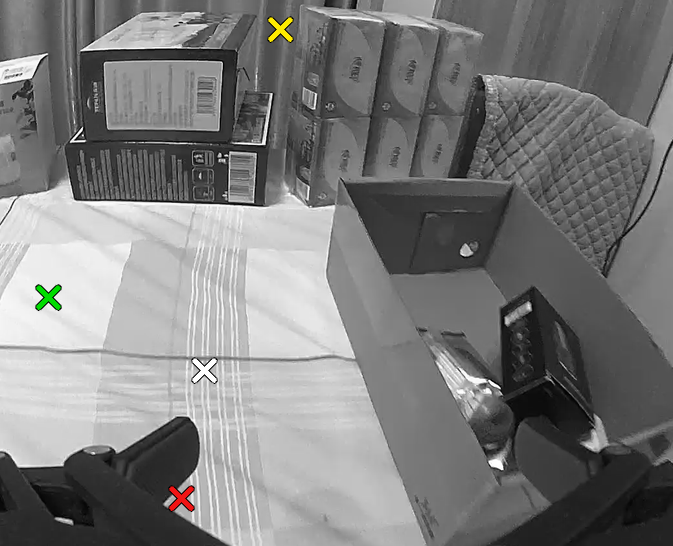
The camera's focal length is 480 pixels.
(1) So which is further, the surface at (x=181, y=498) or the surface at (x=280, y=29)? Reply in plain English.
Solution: the surface at (x=280, y=29)
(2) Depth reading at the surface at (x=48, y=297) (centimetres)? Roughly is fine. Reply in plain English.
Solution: The depth is 47 centimeters.
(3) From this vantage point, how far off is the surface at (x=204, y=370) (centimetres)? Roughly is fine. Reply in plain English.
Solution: About 43 centimeters.
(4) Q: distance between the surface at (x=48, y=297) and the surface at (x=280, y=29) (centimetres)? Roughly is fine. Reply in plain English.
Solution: Just about 123 centimeters.
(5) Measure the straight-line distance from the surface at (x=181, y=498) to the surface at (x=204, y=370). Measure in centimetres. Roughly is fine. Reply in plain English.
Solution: About 13 centimeters apart.
